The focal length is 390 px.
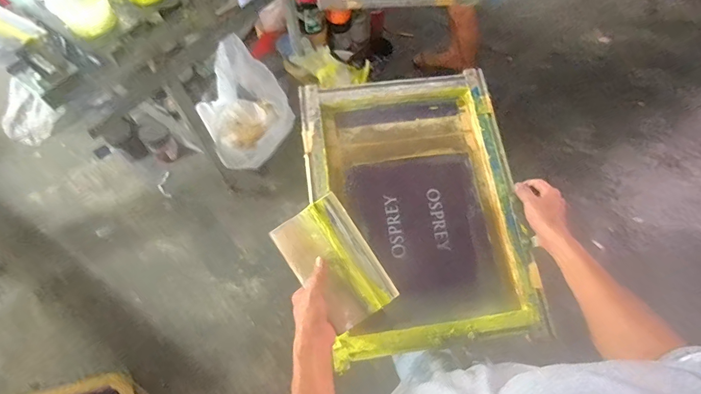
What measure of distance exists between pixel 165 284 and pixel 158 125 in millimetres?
647

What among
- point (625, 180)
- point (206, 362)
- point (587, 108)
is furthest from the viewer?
point (587, 108)

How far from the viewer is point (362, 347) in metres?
0.65

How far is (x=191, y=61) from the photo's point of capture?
174.1cm

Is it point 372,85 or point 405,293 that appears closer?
point 405,293

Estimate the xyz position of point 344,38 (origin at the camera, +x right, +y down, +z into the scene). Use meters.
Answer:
(-0.018, -0.662, 1.669)

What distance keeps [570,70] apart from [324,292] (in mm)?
2025

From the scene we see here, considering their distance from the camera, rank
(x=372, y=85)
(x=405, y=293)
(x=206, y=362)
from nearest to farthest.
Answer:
1. (x=405, y=293)
2. (x=372, y=85)
3. (x=206, y=362)

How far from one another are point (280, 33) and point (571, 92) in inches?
59.32

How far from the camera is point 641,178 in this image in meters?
1.64

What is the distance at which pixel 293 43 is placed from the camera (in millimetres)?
1420

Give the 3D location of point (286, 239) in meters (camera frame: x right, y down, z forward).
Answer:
(-0.099, 0.068, 0.628)

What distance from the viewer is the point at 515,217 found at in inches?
28.00

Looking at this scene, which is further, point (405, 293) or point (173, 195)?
point (173, 195)

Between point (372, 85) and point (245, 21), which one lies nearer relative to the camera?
point (372, 85)

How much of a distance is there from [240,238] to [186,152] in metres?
0.45

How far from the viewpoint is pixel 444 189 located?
2.534 feet

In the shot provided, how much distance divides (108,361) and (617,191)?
82.69 inches

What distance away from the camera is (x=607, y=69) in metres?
1.92

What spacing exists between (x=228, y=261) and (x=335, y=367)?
1027 mm

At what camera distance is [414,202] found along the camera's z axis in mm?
764

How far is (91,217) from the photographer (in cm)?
162.8

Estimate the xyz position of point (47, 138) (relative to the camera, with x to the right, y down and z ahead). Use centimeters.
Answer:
(-126.1, -24.0, 175.9)
